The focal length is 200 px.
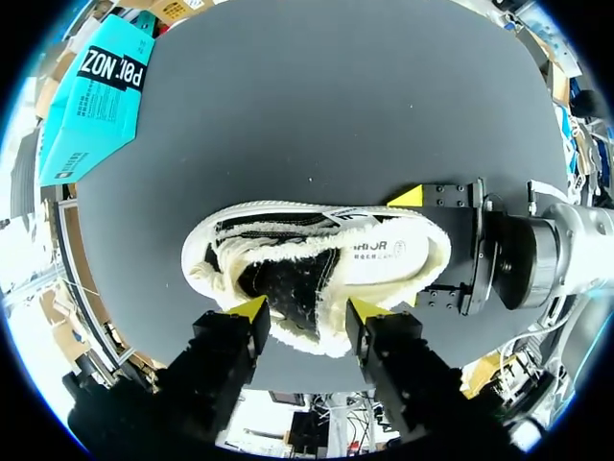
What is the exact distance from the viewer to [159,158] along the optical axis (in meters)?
0.209

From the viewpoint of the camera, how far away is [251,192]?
0.205 metres

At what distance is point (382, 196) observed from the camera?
19.2 centimetres

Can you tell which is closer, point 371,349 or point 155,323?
point 371,349

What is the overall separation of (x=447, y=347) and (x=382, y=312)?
0.276m

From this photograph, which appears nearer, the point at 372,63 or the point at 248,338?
the point at 248,338

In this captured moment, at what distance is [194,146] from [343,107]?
176 millimetres

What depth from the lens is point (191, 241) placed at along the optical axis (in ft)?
0.588

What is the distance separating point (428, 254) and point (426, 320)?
0.377 ft

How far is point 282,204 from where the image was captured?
7.35 inches

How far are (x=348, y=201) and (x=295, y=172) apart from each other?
60 millimetres

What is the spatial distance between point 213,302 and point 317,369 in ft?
0.582

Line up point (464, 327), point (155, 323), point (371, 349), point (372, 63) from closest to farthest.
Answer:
point (371, 349), point (372, 63), point (464, 327), point (155, 323)

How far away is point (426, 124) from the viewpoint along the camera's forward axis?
17.3cm

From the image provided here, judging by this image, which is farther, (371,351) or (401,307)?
(401,307)

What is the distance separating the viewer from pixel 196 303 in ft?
0.796

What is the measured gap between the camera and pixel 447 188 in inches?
5.92

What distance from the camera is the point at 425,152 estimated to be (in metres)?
0.179

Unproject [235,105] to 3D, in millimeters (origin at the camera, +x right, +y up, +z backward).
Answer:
(-83, 136, -189)

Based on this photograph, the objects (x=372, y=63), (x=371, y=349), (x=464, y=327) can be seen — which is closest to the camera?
(x=371, y=349)

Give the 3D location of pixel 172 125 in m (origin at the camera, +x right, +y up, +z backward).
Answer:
(-0.181, 0.133, -0.199)

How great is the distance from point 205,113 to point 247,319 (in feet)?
0.751

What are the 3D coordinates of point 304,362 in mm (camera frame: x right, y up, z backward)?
(-6, -196, -243)
